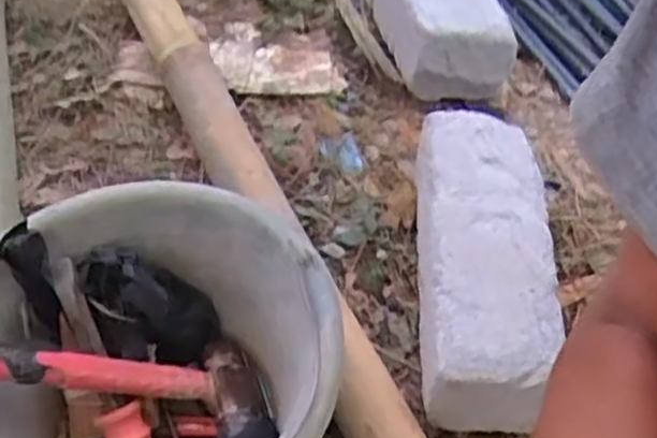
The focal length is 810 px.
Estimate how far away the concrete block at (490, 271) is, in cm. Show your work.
Endpoints: (484, 114), (496, 431)
True span ≈ 27.0 cm
Span in the image = √((496 - 484)² + (431 - 114)²) = 317 px
Distance = focal length · true span / span in the image = 810 · 27.0 / 317 = 69.0 cm
